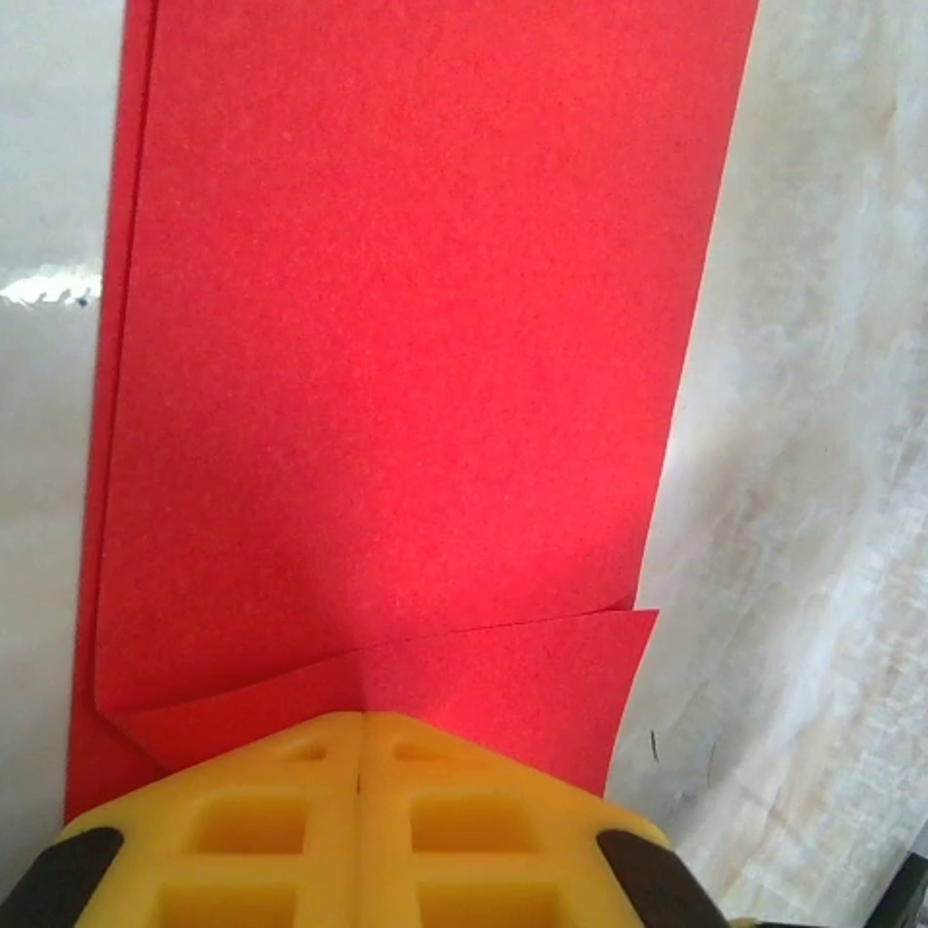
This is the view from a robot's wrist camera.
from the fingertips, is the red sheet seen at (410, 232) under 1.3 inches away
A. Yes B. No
B
